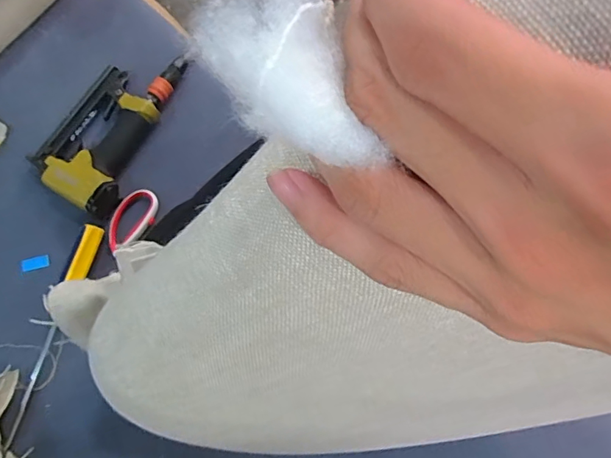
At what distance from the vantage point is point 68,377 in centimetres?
58.0

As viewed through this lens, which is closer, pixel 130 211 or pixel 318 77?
pixel 318 77

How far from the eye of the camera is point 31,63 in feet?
2.239

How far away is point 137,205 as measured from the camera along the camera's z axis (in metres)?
0.638

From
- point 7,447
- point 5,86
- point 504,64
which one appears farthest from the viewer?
point 5,86

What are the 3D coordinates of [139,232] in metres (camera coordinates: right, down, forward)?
(-0.217, 0.004, 0.613)

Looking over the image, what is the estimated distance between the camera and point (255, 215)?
15.4 centimetres

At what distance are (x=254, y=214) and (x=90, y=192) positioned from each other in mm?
519

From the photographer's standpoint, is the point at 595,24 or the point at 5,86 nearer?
the point at 595,24

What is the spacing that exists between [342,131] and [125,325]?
0.169 meters

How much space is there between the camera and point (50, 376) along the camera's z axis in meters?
0.579

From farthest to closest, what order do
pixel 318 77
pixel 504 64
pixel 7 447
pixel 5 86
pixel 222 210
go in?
pixel 5 86 > pixel 7 447 > pixel 222 210 > pixel 318 77 > pixel 504 64

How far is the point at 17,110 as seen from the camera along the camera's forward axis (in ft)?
2.214

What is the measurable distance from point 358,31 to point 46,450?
62.3 cm

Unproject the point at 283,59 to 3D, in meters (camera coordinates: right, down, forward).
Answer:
(-0.005, -0.036, 0.099)

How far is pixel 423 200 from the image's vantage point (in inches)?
4.22

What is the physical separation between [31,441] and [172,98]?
0.470m

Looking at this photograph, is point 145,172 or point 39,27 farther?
point 39,27

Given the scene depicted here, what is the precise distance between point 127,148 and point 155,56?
0.151 meters

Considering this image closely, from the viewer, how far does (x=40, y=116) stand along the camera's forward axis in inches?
26.24

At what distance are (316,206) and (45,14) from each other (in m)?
0.787

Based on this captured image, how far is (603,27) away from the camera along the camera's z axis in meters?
0.092

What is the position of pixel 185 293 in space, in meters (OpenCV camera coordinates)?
(-0.048, 0.026, 0.187)
